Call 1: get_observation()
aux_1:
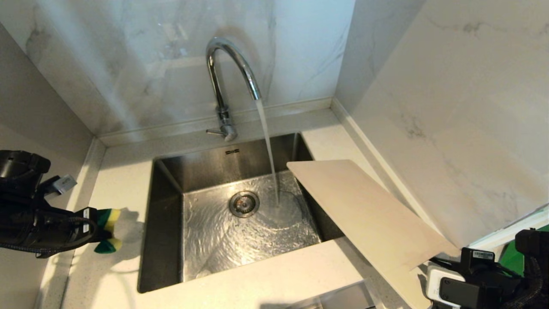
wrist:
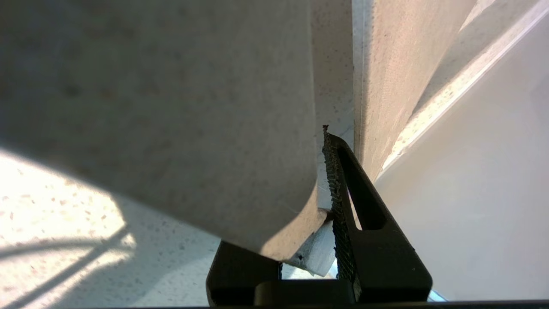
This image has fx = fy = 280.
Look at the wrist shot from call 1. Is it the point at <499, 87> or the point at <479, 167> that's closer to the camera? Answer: The point at <479, 167>
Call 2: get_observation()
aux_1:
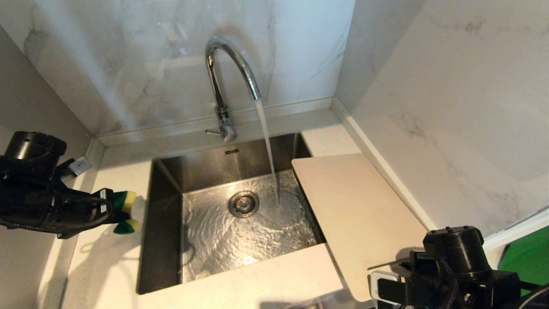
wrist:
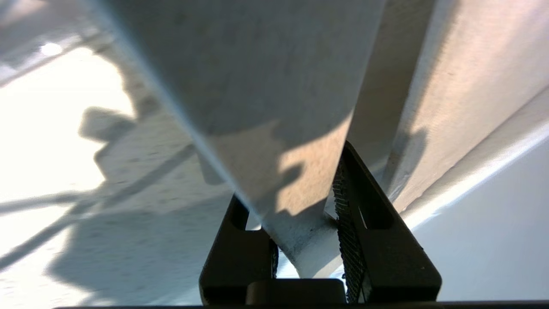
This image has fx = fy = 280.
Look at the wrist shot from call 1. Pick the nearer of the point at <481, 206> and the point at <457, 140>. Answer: The point at <481, 206>
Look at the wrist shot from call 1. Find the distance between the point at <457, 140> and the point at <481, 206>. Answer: 5.3 centimetres
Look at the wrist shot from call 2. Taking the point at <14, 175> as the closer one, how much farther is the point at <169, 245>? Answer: 6.5 centimetres
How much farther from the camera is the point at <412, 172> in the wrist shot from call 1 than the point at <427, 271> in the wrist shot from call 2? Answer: 12.6 centimetres
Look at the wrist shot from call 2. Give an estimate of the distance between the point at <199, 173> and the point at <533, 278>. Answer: 21.0 centimetres
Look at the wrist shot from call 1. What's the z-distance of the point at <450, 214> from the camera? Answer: 16.3 centimetres
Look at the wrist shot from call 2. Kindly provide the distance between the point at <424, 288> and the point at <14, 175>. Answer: 15.0 centimetres
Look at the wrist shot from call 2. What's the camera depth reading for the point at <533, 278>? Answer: 16.7 centimetres
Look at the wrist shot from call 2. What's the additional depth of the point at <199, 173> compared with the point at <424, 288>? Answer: 8.8 centimetres
